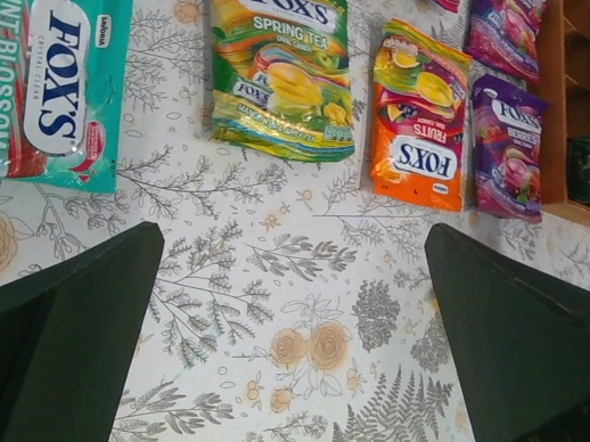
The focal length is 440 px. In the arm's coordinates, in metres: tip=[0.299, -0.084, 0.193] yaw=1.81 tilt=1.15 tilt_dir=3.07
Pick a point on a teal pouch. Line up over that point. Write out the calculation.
Teal pouch: at (31, 46)
Spot straight below the gripper: (140, 241)
Offset right in the image ≈ -0.076 m
Offset up in the image ≈ 0.108 m
Image right, in the arm's axes = (cos(yaw), sin(yaw)) = (cos(1.81), sin(1.81)) = (-0.237, 0.972)
Image up, in the arm's axes = (-sin(yaw), cos(yaw)) = (-0.972, -0.237)
Move = offset right × image right + offset up × image up = -0.076 × (-0.237, 0.972) + 0.108 × (-0.972, -0.237) = (-0.087, -0.099) m
New position = tip + move = (0.299, -0.084) + (-0.087, -0.099) = (0.212, -0.183) m
Distance to move = √((-0.087)² + (-0.099)²) = 0.132 m
Lined up to begin with (within 0.02 m)? 0.132 ≥ 0.02, so no
